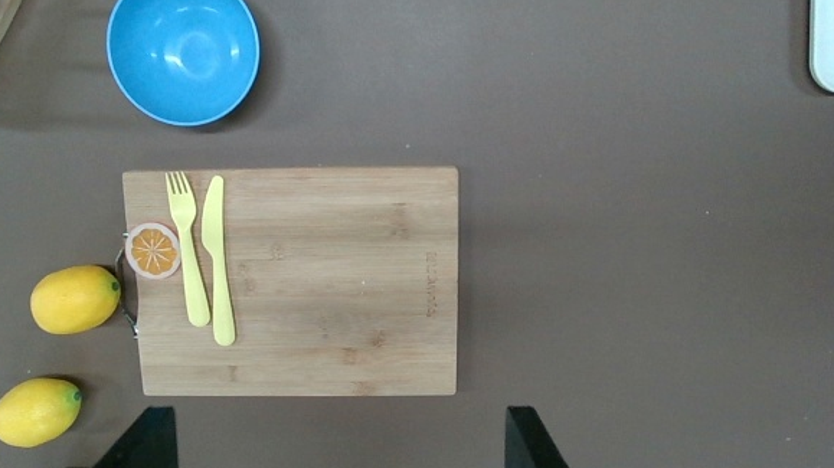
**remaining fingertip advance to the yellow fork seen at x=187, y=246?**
38.8 cm.

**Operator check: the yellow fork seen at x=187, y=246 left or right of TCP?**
Left.

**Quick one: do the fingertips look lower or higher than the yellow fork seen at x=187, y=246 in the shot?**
Lower.

